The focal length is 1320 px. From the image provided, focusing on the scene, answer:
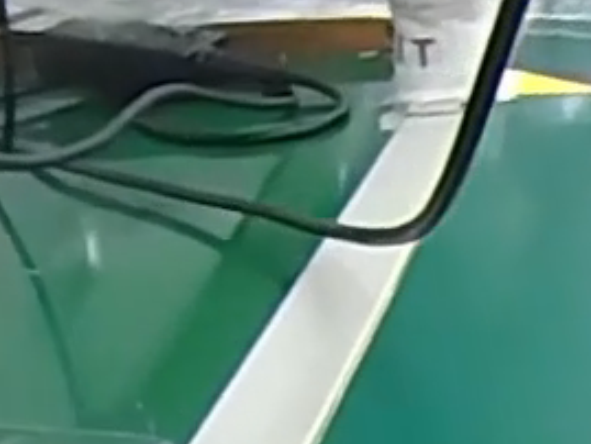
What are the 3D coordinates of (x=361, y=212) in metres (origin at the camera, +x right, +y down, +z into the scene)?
(0.034, -0.005, 0.688)

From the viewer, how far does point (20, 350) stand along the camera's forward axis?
1.08m

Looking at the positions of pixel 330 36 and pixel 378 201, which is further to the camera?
pixel 330 36

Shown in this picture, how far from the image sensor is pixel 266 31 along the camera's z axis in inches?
34.77

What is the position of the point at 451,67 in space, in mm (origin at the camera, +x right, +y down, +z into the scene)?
(83, -83, 725)

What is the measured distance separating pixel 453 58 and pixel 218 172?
141mm

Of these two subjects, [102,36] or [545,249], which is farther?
[102,36]

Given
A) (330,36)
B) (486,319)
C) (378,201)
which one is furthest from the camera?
(330,36)

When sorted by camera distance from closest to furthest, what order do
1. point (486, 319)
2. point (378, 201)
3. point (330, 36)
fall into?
point (378, 201) < point (486, 319) < point (330, 36)

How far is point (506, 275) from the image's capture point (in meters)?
0.76

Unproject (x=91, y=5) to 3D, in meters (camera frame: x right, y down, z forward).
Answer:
(-0.133, -0.141, 0.860)

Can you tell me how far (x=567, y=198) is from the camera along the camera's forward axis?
2.454ft

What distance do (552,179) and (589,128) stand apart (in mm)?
47

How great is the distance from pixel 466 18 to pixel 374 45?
0.17 meters

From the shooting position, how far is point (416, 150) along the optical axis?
70.1 centimetres

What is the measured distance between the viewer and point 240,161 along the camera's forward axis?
73.2 centimetres

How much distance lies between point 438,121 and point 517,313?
5.04 inches

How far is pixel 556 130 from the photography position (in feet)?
2.55

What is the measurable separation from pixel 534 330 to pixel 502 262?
0.05 m

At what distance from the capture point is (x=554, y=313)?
767mm

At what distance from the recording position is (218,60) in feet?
2.73

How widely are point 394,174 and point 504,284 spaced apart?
0.11 m

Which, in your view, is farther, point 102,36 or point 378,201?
point 102,36
